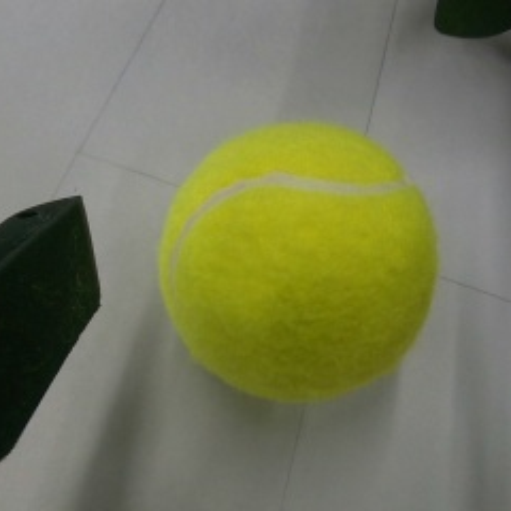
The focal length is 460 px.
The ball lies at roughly 84 mm from the camera.
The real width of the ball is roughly 59 mm.
